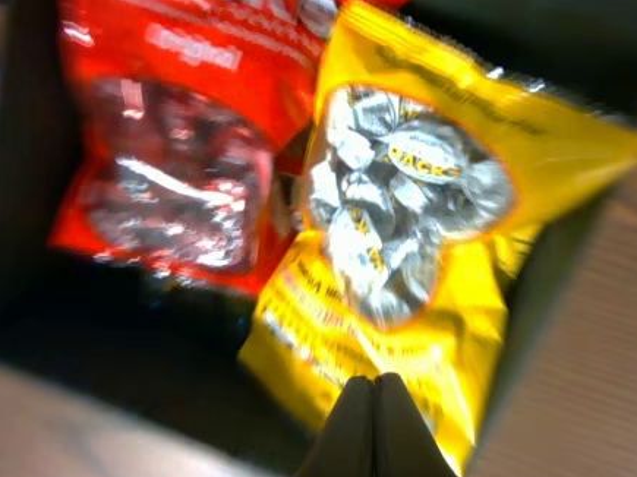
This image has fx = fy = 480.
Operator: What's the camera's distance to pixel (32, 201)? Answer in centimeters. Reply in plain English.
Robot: The distance between the lens and pixel (32, 201) is 19.4 cm.
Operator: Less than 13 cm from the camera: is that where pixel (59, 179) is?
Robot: no
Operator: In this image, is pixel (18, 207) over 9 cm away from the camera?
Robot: yes
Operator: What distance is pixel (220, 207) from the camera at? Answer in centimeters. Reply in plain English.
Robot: Along the camera's viewing axis, pixel (220, 207) is 18.5 cm out.
